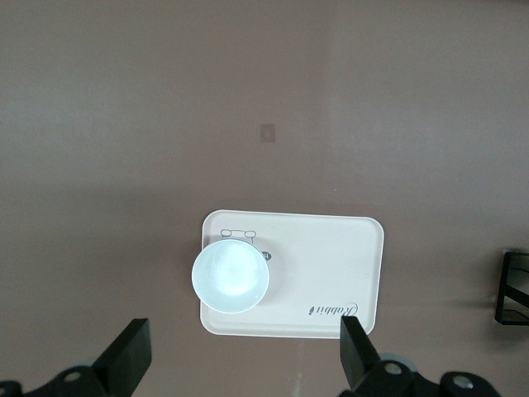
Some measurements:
Determine how far the end effector tips are from the tray at <331, 274>. In mm, please. Return JSON.
Answer:
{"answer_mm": 414}
